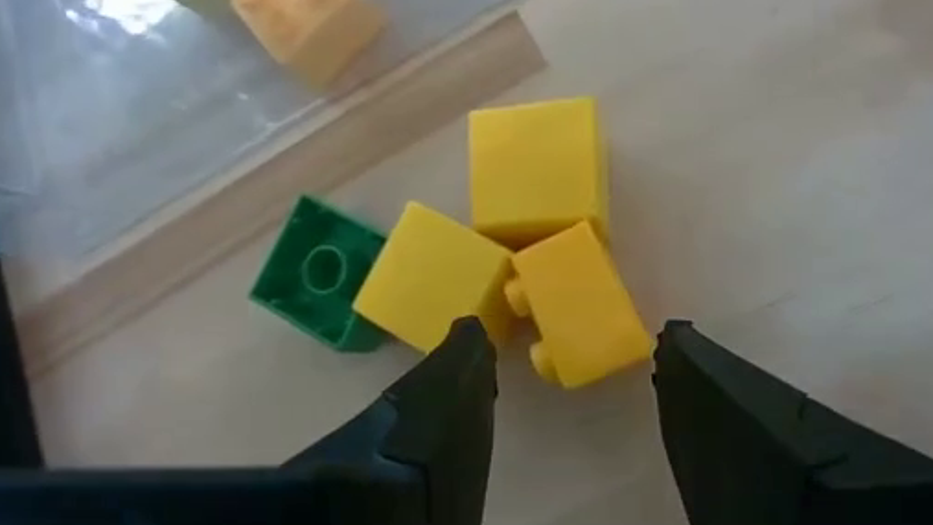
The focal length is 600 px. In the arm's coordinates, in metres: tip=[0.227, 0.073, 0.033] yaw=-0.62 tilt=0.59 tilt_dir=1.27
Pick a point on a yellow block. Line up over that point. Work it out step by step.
Yellow block: at (536, 142)
Going straight down, the gripper lands at: (587, 348)
Offset right in the image ≈ -0.011 m
Offset up in the image ≈ 0.048 m
Image right, in the arm's axes = (cos(yaw), sin(yaw)) = (cos(-0.62), sin(-0.62)) = (0.814, -0.581)
Image up, in the arm's axes = (-sin(yaw), cos(yaw)) = (0.581, 0.814)
Move = offset right * image right + offset up * image up = -0.011 * (0.814, -0.581) + 0.048 * (0.581, 0.814) = (0.019, 0.045) m
Target = tip + move = (0.227, 0.073) + (0.019, 0.045) = (0.246, 0.118) m
Length of the move = sqrt(0.019^2 + 0.045^2) = 0.049 m
Already lined up (within 0.02 m)? 0.049 >= 0.02, so no
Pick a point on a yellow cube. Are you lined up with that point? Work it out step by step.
Yellow cube: at (567, 291)
Going straight down, the gripper lands at: (587, 348)
Offset right in the image ≈ -0.004 m
Offset up in the image ≈ 0.013 m
Image right, in the arm's axes = (cos(yaw), sin(yaw)) = (cos(-0.62), sin(-0.62)) = (0.814, -0.581)
Image up, in the arm's axes = (-sin(yaw), cos(yaw)) = (0.581, 0.814)
Move = offset right * image right + offset up * image up = -0.004 * (0.814, -0.581) + 0.013 * (0.581, 0.814) = (0.004, 0.013) m
Target = tip + move = (0.227, 0.073) + (0.004, 0.013) = (0.231, 0.086) m
Length of the move = sqrt(0.004^2 + 0.013^2) = 0.014 m
Lined up (within 0.02 m)? 0.014 < 0.02, so yes
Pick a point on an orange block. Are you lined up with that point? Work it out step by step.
Orange block: at (302, 6)
Going straight down, the gripper lands at: (587, 348)
Offset right in the image ≈ -0.080 m
Offset up in the image ≈ 0.099 m
Image right, in the arm's axes = (cos(yaw), sin(yaw)) = (cos(-0.62), sin(-0.62)) = (0.814, -0.581)
Image up, in the arm's axes = (-sin(yaw), cos(yaw)) = (0.581, 0.814)
Move = offset right * image right + offset up * image up = -0.080 * (0.814, -0.581) + 0.099 * (0.581, 0.814) = (-0.008, 0.127) m
Target = tip + move = (0.227, 0.073) + (-0.008, 0.127) = (0.219, 0.200) m
Length of the move = sqrt((-0.008)^2 + 0.127^2) = 0.127 m
Lined up (within 0.02 m)? 0.127 >= 0.02, so no
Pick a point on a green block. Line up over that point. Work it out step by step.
Green block: at (326, 247)
Going straight down, the gripper lands at: (587, 348)
Offset right in the image ≈ -0.069 m
Offset up in the image ≈ 0.028 m
Image right, in the arm's axes = (cos(yaw), sin(yaw)) = (cos(-0.62), sin(-0.62)) = (0.814, -0.581)
Image up, in the arm's axes = (-sin(yaw), cos(yaw)) = (0.581, 0.814)
Move = offset right * image right + offset up * image up = -0.069 * (0.814, -0.581) + 0.028 * (0.581, 0.814) = (-0.040, 0.063) m
Target = tip + move = (0.227, 0.073) + (-0.040, 0.063) = (0.187, 0.136) m
Length of the move = sqrt((-0.040)^2 + 0.063^2) = 0.075 m
Already lined up (within 0.02 m)? 0.075 >= 0.02, so no
